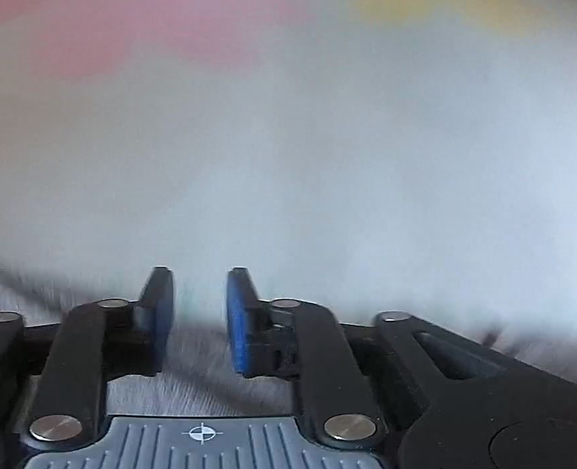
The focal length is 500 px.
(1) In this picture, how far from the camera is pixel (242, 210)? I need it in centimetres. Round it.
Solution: 24 centimetres
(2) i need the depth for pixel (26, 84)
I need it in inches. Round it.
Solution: 10 inches
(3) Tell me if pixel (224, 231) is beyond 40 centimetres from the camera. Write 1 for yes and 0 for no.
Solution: 0
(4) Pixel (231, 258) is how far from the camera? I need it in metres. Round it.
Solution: 0.22 metres
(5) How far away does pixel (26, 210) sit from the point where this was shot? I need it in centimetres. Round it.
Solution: 20 centimetres
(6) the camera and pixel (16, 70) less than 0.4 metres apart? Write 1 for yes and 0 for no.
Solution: 1
